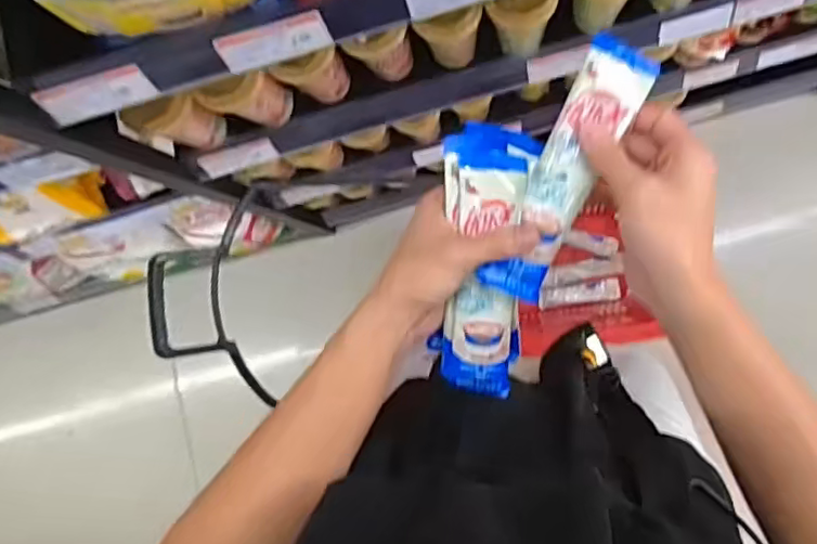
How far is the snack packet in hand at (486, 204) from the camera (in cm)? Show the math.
Edge pixels: (493, 124), (465, 390)
Physical size ≈ 18.9 cm
Apparent size = √((493 − 465)² + (390 − 124)²) = 267 px
Focal length ≈ 640 px
Depth = focal length × physical size ÷ apparent size = 640 × 18.9 ÷ 267 = 45.3 cm
